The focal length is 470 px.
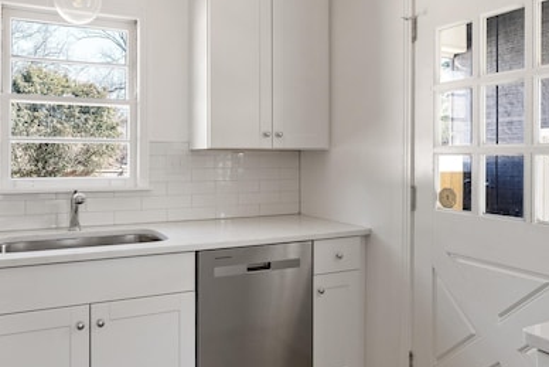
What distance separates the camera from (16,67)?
2.41 meters

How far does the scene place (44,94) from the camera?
248 centimetres

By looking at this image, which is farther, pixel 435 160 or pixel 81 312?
pixel 435 160

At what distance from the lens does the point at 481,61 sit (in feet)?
6.72

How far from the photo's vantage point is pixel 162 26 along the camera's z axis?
271cm

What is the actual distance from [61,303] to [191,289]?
1.84ft

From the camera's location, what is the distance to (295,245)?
238 centimetres

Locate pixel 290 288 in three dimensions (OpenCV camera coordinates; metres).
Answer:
(0.07, 0.52, 2.38)

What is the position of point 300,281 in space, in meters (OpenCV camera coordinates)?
(0.12, 0.49, 2.41)

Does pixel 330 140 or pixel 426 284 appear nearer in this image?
pixel 426 284

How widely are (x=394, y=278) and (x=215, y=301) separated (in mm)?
929

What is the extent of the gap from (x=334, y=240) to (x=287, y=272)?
12.8 inches

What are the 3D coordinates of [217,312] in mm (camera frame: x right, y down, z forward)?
(-271, 597, 2182)

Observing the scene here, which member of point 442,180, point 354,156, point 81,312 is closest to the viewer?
point 81,312

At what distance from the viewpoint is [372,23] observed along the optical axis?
8.42 feet

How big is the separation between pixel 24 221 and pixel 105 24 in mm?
1193

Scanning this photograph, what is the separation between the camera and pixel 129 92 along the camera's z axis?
2696 millimetres

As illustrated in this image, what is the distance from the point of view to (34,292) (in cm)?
179

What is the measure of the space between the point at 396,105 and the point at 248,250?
1036 millimetres

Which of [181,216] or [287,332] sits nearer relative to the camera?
[287,332]

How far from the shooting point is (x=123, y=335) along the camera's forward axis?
197 centimetres

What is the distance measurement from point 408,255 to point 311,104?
40.2 inches

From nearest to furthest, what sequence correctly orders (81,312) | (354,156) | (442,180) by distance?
(81,312), (442,180), (354,156)
